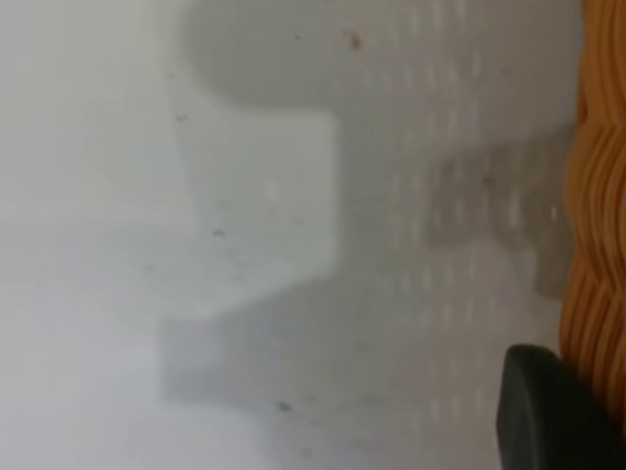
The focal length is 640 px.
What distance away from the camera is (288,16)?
0.477 feet

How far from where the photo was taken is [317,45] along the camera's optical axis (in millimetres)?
146

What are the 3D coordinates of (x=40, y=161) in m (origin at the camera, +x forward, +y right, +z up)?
(0.159, -0.066, 0.018)

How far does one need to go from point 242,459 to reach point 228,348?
3.3cm

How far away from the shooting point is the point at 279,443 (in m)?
0.170

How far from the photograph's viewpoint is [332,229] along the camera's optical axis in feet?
0.512

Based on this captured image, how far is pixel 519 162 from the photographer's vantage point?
150mm

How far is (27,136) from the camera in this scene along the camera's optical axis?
159 millimetres

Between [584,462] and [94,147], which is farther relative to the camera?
[94,147]

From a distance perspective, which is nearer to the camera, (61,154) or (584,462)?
(584,462)

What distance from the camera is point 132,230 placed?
159mm

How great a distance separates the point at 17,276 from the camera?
0.536 ft

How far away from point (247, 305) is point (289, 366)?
0.064 ft

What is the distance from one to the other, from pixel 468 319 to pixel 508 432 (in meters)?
0.042

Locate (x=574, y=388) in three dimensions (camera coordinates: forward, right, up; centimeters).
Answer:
(10.9, 4.5, -2.6)

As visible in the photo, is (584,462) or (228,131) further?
(228,131)

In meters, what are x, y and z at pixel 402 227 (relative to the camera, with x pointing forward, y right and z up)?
(0.155, 0.021, 0.002)

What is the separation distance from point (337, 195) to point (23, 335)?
0.290ft

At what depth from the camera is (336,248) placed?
157mm

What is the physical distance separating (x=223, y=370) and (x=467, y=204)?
74 millimetres

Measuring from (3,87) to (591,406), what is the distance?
144mm
